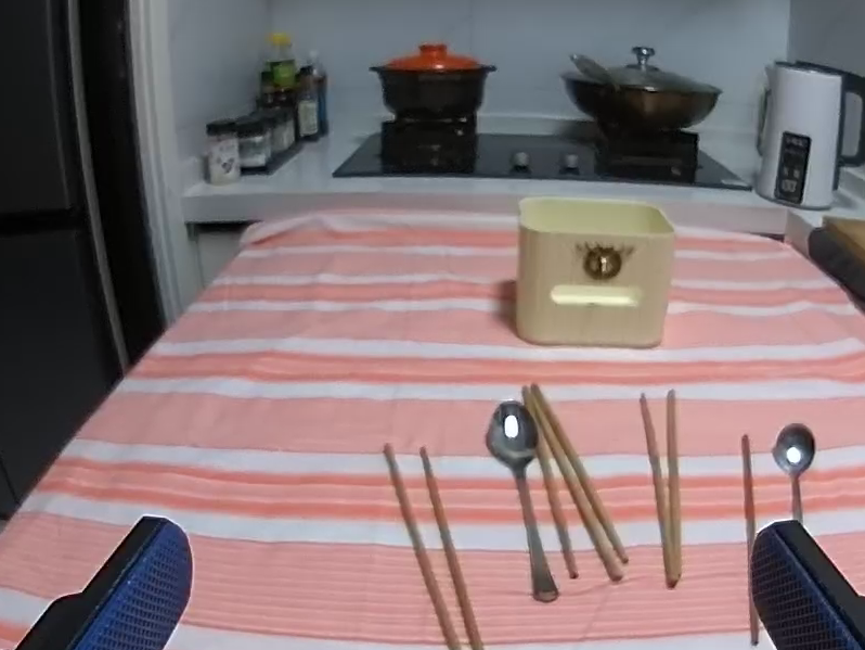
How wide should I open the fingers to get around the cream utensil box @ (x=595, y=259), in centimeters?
Around 15.8 centimeters across.
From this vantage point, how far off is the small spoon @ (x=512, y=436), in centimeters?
The camera is 53.1 centimeters from the small spoon @ (x=512, y=436).
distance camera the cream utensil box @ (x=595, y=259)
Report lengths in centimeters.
Somewhere near 66.2 centimeters.
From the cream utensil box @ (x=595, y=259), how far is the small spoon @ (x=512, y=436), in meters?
approx 0.224 meters
